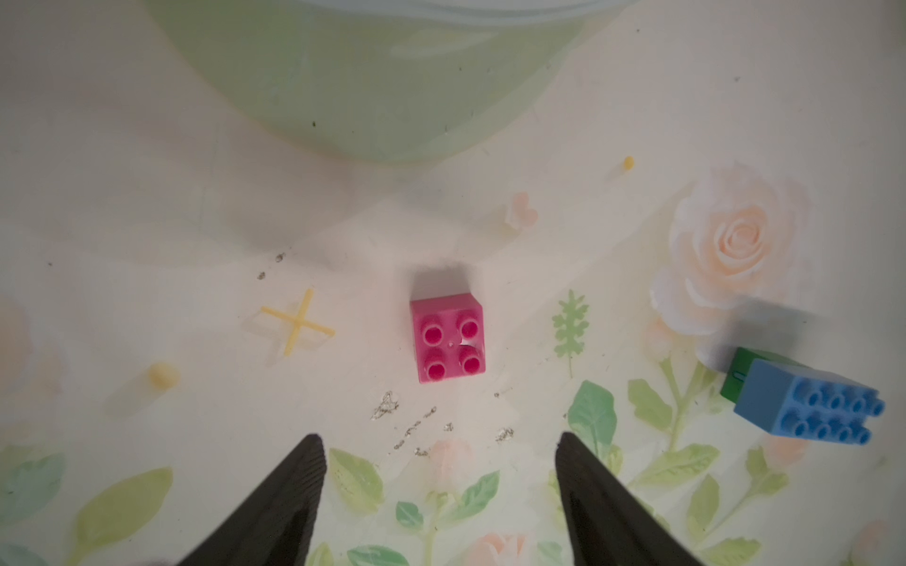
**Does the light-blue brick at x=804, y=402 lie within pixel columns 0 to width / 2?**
no

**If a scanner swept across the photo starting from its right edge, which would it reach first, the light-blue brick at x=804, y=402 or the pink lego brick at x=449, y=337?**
the light-blue brick

